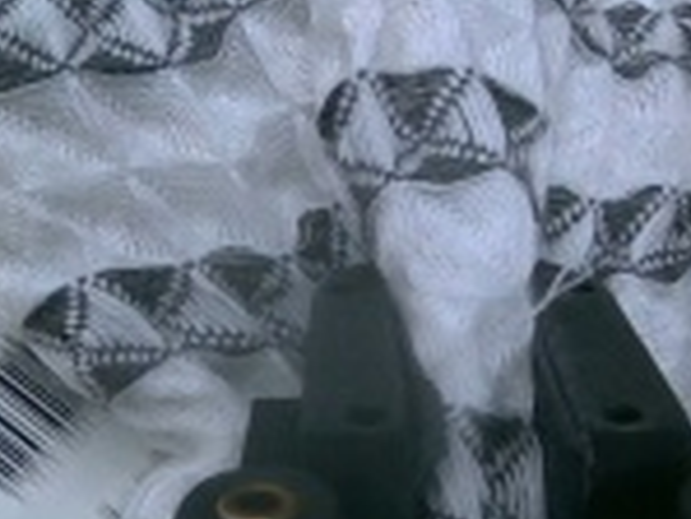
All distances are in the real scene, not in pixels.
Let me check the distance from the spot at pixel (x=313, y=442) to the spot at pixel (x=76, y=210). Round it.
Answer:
My estimate is 4 centimeters.
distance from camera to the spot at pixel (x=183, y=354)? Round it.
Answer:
Around 10 centimeters.
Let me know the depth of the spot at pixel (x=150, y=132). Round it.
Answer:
That's 10 centimeters.
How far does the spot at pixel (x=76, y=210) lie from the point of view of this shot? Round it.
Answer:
It's about 9 centimeters away.
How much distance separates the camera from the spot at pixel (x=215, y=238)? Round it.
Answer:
Depth: 10 centimeters.
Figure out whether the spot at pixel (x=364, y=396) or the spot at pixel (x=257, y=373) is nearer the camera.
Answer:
The spot at pixel (x=364, y=396), by the look of it.
